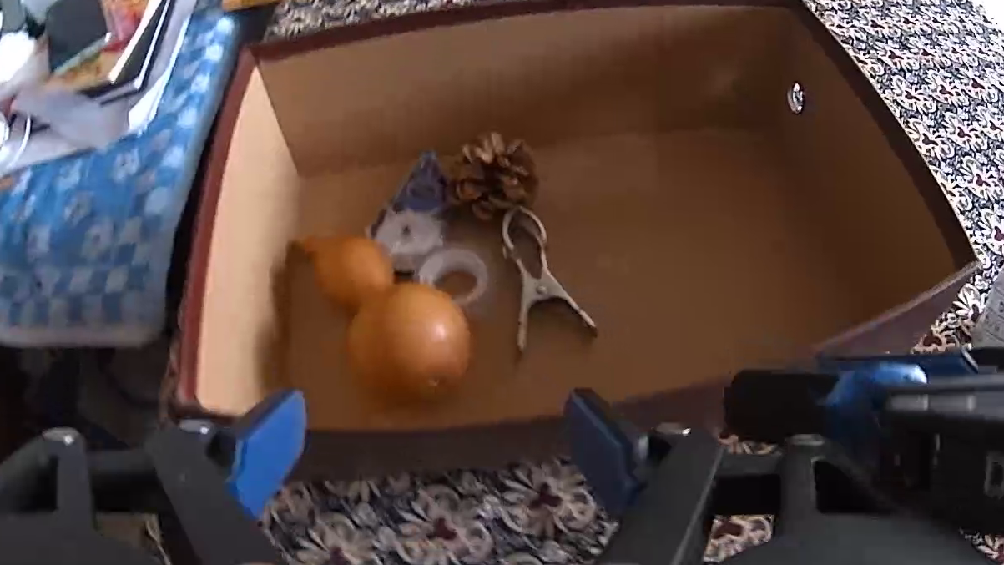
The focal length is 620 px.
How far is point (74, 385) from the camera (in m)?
0.730
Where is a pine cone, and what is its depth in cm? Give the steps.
Location: (491, 177)
Opposite edges: (448, 191), (533, 159)
Size in the image = √((533 − 448)² + (191 − 159)²) = 91 px
Actual size ≈ 4.9 cm
Distance from the camera = focal length × actual size / size in the image = 620 × 4.9 / 91 = 33.4 cm
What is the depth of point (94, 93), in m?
0.488
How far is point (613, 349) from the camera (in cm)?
29.7
